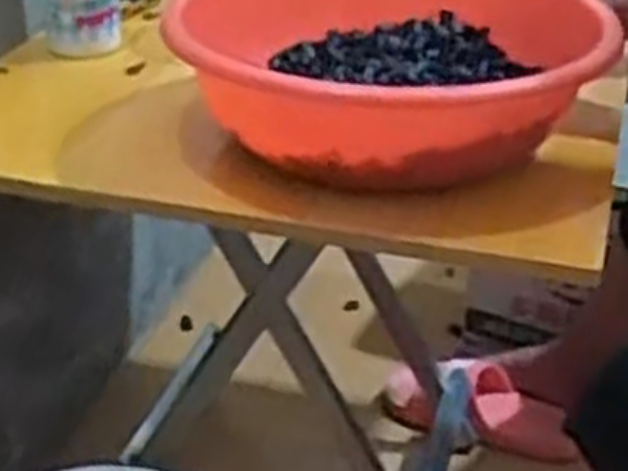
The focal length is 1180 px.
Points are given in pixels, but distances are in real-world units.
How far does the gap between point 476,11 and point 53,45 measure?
41.0cm

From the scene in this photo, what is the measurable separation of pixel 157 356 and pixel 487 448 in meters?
0.50

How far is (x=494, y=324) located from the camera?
1.60 meters

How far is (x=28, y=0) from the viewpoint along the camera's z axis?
110.6 cm

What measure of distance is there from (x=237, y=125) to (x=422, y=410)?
0.67 metres

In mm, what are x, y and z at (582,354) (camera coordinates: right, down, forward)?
(311, 138, 1405)

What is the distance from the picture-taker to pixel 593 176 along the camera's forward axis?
0.94 meters

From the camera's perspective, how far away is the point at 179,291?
1642 millimetres

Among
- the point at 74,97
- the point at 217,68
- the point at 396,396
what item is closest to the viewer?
the point at 217,68

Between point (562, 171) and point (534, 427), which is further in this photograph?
point (534, 427)

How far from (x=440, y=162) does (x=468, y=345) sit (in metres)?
0.81

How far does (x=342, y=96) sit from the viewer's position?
2.596 feet

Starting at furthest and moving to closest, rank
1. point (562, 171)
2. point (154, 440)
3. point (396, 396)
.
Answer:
point (396, 396) > point (154, 440) > point (562, 171)

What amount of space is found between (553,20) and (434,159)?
0.23 metres

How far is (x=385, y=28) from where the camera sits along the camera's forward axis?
1055 mm

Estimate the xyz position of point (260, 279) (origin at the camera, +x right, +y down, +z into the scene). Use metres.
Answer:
(-0.051, 0.042, 1.136)

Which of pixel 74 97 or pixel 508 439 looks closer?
pixel 74 97

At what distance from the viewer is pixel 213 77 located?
0.84 metres

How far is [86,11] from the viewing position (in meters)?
1.10

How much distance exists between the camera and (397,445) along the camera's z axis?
144.4 centimetres

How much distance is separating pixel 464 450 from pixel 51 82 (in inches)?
25.83

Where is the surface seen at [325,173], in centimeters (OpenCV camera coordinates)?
(0.8, -4.7, 88.7)

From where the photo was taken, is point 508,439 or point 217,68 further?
point 508,439
